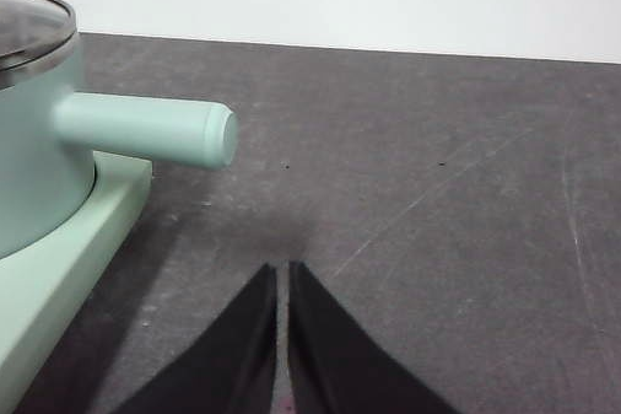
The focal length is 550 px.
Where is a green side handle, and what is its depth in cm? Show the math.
Pixel: (184, 132)
Edge pixels: (54, 111), (236, 139)
Span in the image = √((236 - 54)² + (139 - 111)²) = 184 px
Real span ≈ 8.5 cm
Distance = focal length · real span / span in the image = 550 · 8.5 / 184 = 25.4 cm
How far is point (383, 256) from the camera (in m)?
0.354
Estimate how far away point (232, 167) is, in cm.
44.8
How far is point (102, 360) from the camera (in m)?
0.277
